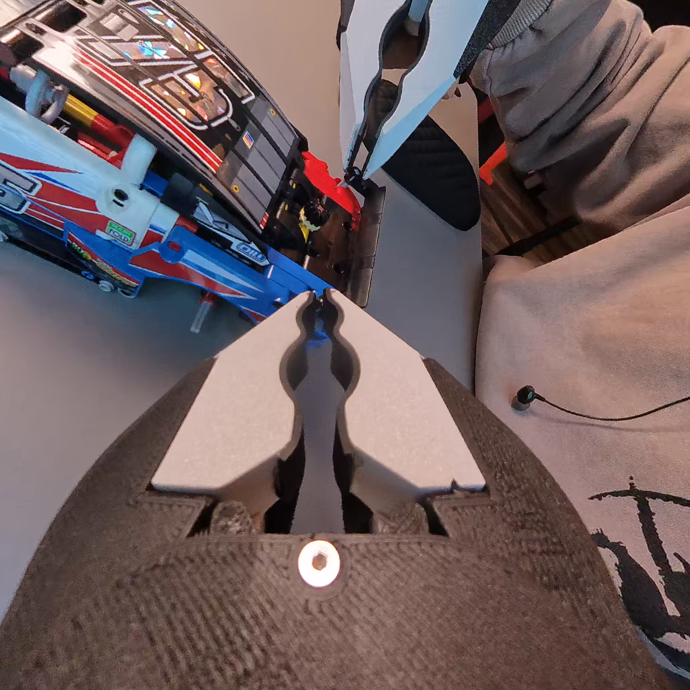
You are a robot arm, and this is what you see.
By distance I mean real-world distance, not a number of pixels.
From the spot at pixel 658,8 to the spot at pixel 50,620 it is 151.4 cm.
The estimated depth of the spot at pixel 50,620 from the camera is 4.7 cm.
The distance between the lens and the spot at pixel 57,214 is 11.8 cm.
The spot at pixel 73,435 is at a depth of 12.7 cm.
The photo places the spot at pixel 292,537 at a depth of 5.4 cm.
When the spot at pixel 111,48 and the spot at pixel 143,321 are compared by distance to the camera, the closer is the spot at pixel 111,48.
